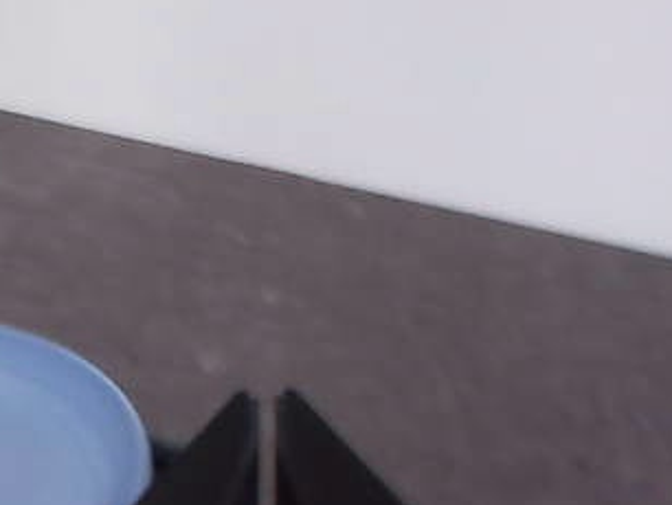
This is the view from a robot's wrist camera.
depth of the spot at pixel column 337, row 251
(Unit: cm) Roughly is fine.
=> 66 cm.
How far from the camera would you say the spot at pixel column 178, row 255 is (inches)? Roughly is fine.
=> 24 in.
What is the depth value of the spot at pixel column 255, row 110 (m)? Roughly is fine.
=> 0.76 m.
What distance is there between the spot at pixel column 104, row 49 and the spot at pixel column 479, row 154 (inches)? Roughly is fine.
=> 12 in.
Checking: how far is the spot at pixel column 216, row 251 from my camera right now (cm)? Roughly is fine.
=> 63 cm.
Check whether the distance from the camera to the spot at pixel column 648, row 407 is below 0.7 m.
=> Yes.
